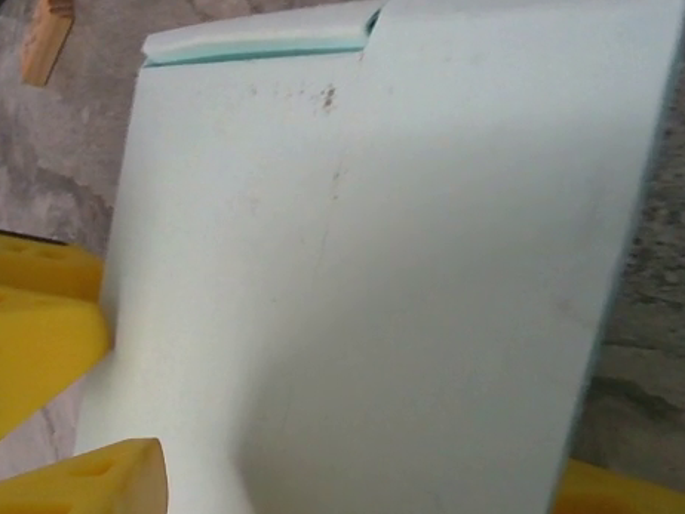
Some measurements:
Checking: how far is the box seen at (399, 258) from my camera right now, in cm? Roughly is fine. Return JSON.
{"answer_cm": 8}
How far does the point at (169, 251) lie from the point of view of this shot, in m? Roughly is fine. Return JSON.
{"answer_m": 0.13}
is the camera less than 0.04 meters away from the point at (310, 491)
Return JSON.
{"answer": false}
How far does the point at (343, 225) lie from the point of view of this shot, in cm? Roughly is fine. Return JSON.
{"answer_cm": 8}
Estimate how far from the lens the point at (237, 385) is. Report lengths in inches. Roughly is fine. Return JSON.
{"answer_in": 4}
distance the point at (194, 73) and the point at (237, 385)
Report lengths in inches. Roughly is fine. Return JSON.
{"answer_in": 3}
